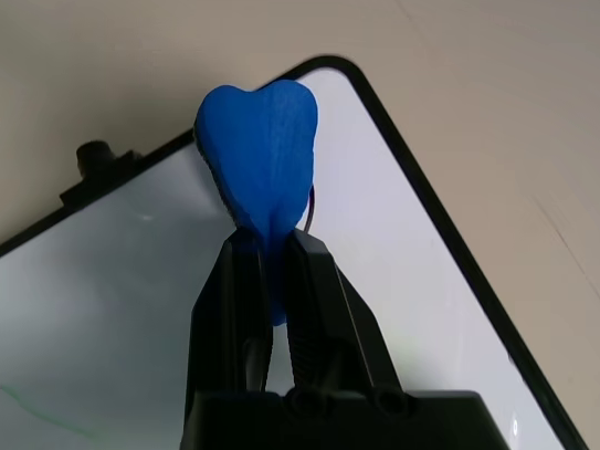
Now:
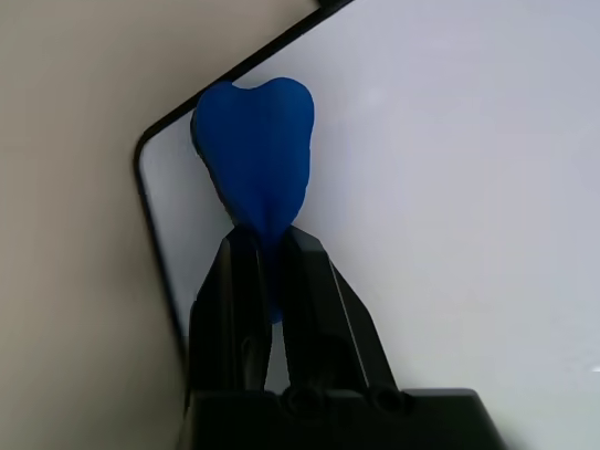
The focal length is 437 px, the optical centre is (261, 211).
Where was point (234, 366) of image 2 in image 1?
on the gripper
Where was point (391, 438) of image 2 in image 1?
on the gripper
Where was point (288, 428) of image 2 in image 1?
on the gripper
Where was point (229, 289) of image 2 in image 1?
on the gripper
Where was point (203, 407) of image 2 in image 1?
on the gripper
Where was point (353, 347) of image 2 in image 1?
on the gripper
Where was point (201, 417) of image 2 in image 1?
on the gripper
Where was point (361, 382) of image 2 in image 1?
on the gripper
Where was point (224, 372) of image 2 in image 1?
on the gripper
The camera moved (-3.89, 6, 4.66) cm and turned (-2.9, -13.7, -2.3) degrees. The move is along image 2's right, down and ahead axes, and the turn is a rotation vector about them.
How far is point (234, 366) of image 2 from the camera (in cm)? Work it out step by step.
In image 1: it moves with the camera, so can't triangulate
Depth ≈ 7.7 cm
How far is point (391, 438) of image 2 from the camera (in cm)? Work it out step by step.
In image 1: it moves with the camera, so can't triangulate
Depth ≈ 6.2 cm
